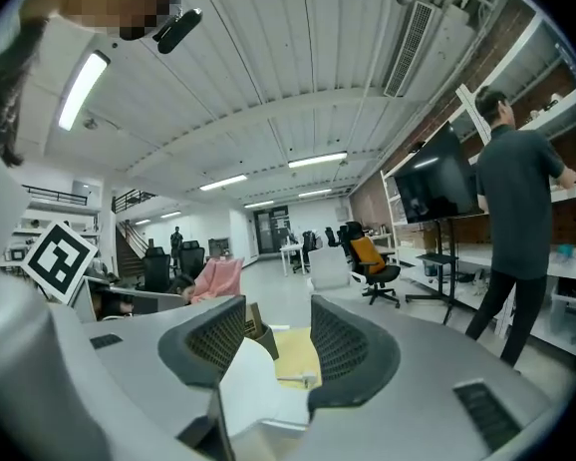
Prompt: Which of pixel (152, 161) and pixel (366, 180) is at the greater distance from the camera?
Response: pixel (366, 180)

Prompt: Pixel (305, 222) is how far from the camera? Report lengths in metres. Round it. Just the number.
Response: 5.3

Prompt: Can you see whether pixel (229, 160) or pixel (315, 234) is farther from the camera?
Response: pixel (315, 234)

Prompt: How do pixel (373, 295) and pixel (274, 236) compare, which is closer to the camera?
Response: pixel (373, 295)

